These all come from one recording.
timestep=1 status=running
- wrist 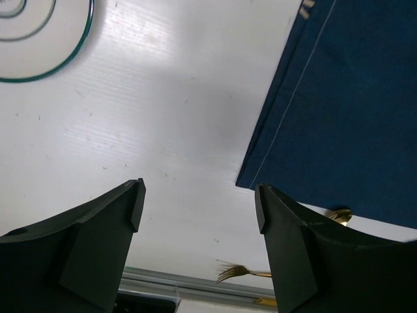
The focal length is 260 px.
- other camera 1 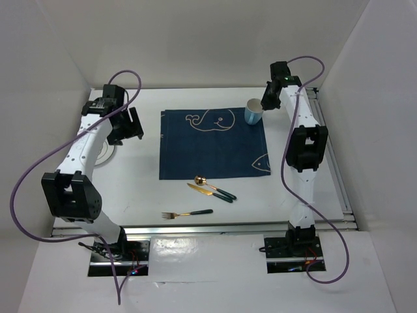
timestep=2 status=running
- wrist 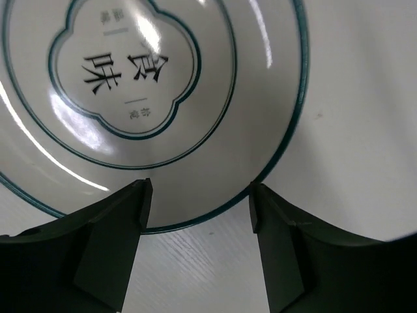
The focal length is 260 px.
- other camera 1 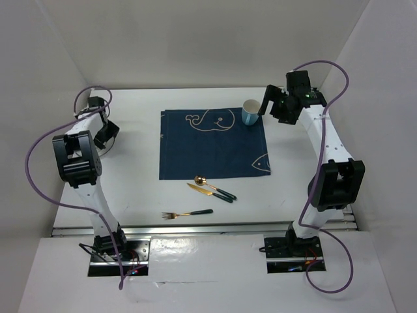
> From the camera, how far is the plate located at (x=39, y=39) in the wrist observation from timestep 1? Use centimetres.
25.1cm.
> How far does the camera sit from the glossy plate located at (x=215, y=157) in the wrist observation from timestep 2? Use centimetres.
16.1cm.
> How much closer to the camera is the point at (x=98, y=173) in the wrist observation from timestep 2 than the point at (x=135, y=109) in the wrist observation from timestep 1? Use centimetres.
13.1cm.
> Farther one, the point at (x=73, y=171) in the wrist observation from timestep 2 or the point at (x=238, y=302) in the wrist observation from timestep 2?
The point at (x=238, y=302) in the wrist observation from timestep 2.
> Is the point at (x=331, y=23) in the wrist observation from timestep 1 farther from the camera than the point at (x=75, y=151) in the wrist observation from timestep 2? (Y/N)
Y.
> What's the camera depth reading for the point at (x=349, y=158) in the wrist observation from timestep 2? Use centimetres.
16.8cm.
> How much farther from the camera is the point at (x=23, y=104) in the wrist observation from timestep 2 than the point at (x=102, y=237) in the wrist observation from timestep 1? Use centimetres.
3.9cm.
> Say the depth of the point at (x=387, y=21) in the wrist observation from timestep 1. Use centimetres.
26.8cm.
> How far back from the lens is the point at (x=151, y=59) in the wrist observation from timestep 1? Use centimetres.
26.9cm.
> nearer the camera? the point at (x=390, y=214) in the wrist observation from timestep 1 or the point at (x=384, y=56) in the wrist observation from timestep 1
The point at (x=384, y=56) in the wrist observation from timestep 1.
